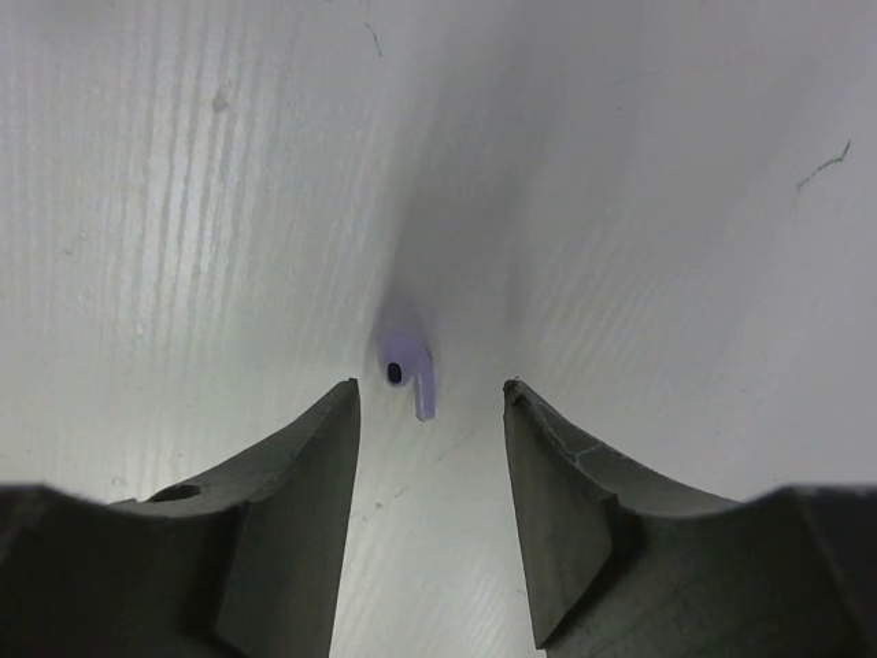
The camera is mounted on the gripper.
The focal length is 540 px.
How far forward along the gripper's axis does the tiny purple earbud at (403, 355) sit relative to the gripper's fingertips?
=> 14 millimetres more.
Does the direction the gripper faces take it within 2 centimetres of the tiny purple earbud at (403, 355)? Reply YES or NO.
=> YES.
